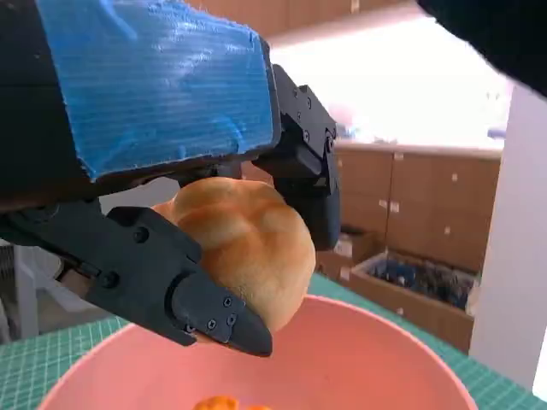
- At which pixel can you see the bowl, and how far away, in centimetres? Answer not visible if you can't see it.
- (359, 360), 23 cm
- Give me the direct distance from the spot at (455, 176) to the spot at (70, 380). Give it in centimetres. A rough figure will do.
- My estimate is 172 cm.
